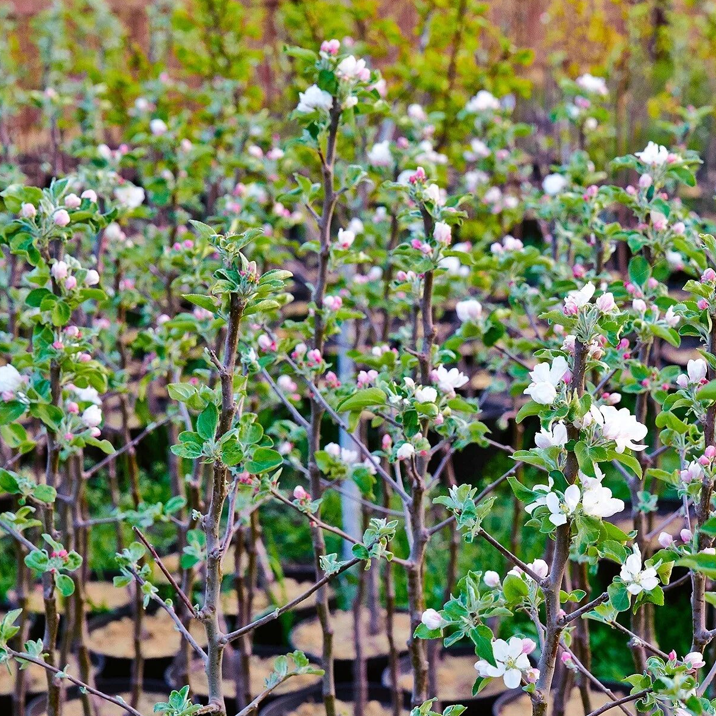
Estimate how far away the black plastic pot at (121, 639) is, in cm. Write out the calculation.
Endpoints: (88, 644), (180, 644)
Real span ≈ 27.1 cm
Span in the image = 180 - 88 = 92 px
Focal length ≈ 1360 px
Distance = focal length × real span / span in the image = 1360 × 27.1 / 92 = 400.6 cm
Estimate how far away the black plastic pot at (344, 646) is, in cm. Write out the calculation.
Endpoints: (290, 642), (407, 644)
Real span ≈ 34.5 cm
Span in the image = √((407 - 290)² + (644 - 642)²) = 117 px
Distance = focal length × real span / span in the image = 1360 × 34.5 / 117 = 401.0 cm
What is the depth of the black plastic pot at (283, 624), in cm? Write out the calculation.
Endpoints: (223, 607), (316, 606)
Real span ≈ 29.5 cm
Span in the image = √((316 - 223)² + (607 - 606)²) = 93 px
Distance = focal length × real span / span in the image = 1360 × 29.5 / 93 = 431.4 cm
